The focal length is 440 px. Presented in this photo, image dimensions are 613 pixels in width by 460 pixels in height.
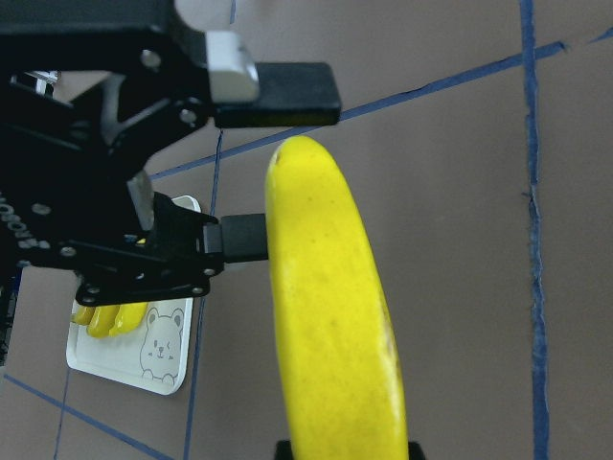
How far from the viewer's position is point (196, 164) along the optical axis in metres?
0.64

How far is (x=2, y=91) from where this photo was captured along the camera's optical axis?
11.3 cm

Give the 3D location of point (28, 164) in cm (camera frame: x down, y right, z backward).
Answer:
(-1.9, -8.4, -13.3)

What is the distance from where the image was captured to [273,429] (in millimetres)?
449

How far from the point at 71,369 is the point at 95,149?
81.6 centimetres

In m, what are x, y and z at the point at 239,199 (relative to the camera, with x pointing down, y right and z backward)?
(-0.036, -0.085, -0.557)

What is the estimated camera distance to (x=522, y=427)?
0.30 meters

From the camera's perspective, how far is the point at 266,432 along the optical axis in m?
0.45

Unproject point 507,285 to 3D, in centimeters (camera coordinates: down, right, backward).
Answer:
(4.1, 14.5, -32.1)

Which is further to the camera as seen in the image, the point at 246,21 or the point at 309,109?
the point at 246,21

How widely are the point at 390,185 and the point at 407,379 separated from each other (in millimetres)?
168

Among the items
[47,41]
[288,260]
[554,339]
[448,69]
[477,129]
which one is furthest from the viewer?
[448,69]

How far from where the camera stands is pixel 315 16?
1.713ft

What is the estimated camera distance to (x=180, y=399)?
565 millimetres

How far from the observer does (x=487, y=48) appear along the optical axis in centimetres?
36.6

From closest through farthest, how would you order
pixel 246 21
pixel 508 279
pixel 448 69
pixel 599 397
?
1. pixel 599 397
2. pixel 508 279
3. pixel 448 69
4. pixel 246 21

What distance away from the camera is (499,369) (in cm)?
31.4

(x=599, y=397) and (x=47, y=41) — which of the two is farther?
(x=599, y=397)

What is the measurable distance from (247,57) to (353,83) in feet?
1.18

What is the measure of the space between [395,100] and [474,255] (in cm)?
17.0

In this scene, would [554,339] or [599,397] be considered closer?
[599,397]

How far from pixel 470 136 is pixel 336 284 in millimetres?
284

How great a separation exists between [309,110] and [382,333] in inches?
2.64
